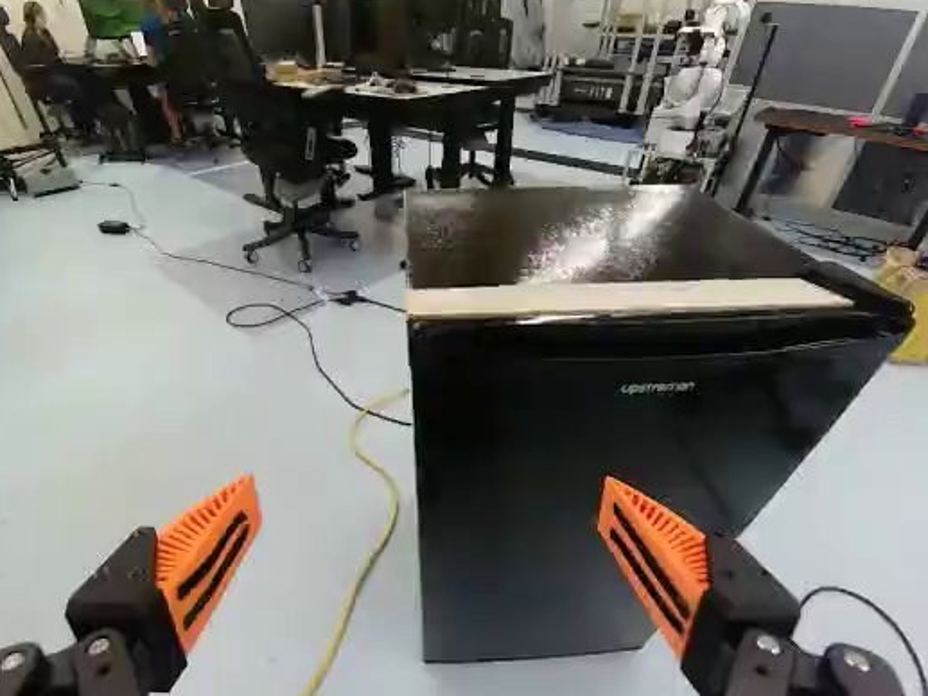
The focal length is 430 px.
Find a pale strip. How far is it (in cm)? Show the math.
Location: (629, 300)
Opposite edges: (406, 304), (836, 294)
Apparent size = √((836 - 406)² + (304 - 294)²) = 430 px
Real size ≈ 41.5 cm
Distance = focal length · real size / apparent size = 430 · 41.5 / 430 = 41.5 cm
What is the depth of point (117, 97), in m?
4.20
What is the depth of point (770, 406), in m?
0.43
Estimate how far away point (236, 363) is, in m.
1.64
